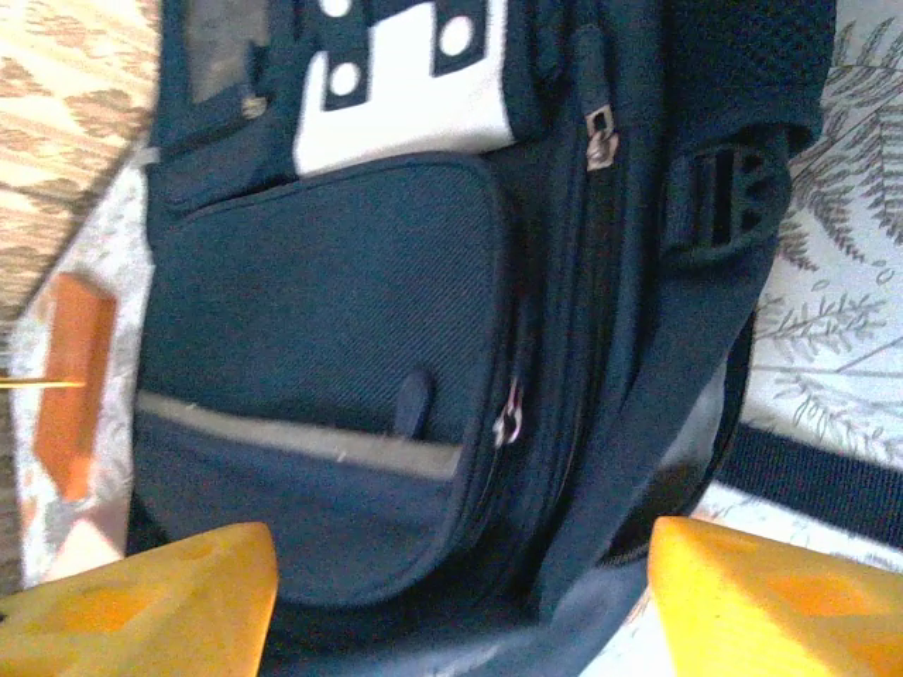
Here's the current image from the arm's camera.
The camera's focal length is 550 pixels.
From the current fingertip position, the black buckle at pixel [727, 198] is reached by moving seventy-four millimetres right, forty-three millimetres up and eighty-two millimetres forward.
